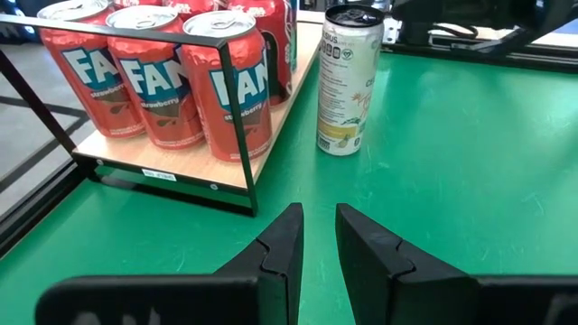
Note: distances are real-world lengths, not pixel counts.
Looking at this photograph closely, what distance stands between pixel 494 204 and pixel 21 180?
5.971 ft

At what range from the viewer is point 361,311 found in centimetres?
7.8

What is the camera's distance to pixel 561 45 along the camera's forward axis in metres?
0.534

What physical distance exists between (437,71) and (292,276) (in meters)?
0.553

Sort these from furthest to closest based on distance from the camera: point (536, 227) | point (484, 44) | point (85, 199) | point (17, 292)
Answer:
1. point (484, 44)
2. point (85, 199)
3. point (536, 227)
4. point (17, 292)

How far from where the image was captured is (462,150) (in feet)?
1.222

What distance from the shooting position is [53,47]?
0.240 metres

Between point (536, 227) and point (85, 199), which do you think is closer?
point (536, 227)

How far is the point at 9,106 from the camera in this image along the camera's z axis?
5.863ft

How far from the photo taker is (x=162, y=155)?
296mm

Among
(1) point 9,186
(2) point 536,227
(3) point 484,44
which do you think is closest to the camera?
(2) point 536,227

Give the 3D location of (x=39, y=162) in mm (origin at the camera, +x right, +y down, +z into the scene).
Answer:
(-1260, -15, 1440)

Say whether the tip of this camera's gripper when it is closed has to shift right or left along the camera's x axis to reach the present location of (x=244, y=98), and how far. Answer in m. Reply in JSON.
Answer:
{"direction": "left", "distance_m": 0.048}

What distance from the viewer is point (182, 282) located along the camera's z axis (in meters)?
0.035

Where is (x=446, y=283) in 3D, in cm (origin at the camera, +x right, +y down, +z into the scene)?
(2.2, 1.7, 4.2)

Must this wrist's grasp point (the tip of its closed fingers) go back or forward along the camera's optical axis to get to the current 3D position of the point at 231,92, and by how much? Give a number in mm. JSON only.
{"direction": "forward", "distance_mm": 85}

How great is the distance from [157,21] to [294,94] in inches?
7.48

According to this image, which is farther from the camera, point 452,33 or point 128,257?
point 452,33

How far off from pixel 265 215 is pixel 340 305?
4.43 inches

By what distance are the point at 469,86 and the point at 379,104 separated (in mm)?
168

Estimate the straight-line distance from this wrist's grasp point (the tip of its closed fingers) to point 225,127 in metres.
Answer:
0.163

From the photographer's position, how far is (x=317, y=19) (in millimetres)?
609

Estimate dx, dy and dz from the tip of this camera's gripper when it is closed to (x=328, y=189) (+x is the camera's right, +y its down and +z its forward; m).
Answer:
(0.031, 0.008, 0.220)

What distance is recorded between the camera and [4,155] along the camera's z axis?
1.479 meters

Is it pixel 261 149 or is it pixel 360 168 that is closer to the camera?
pixel 261 149

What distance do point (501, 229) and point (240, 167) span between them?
0.267 meters

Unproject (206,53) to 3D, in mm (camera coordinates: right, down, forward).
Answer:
(-61, -79, 207)
